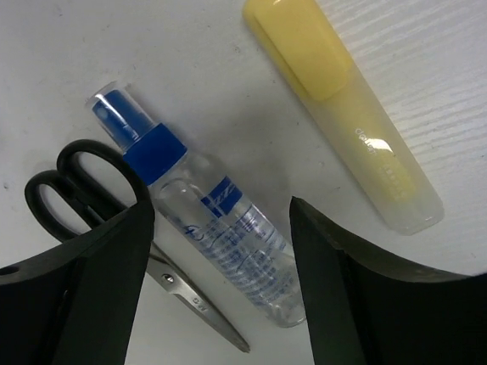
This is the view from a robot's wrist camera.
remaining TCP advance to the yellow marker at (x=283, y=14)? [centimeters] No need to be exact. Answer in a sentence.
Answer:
The along-axis distance from the fingertips to the yellow marker at (x=283, y=14) works out to 3 cm.
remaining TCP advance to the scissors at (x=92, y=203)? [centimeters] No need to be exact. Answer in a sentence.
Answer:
The along-axis distance from the fingertips to the scissors at (x=92, y=203) works out to 1 cm.
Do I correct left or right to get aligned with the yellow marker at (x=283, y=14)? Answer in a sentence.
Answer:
Relative to the end effector, the yellow marker at (x=283, y=14) falls on the right.
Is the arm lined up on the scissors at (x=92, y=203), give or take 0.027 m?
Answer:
no
